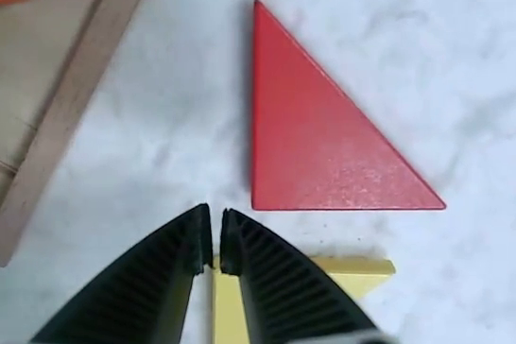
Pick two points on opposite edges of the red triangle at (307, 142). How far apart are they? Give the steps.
Physical size ≈ 4.4 cm
Edges: (251, 194), (353, 101)
Size in pixels = √((353 - 251)² + (194 - 101)²) = 138 px
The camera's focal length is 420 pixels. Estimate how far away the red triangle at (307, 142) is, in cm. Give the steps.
Depth = focal length · physical size / size in pixels = 420 · 4.4 / 138 = 13.4 cm
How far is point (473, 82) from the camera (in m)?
0.137
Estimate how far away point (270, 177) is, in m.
0.140
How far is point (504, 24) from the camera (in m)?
0.130
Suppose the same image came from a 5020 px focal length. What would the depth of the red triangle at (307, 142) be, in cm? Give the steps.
Depth = focal length · physical size / size in pixels = 5020 · 4.4 / 138 = 160.1 cm
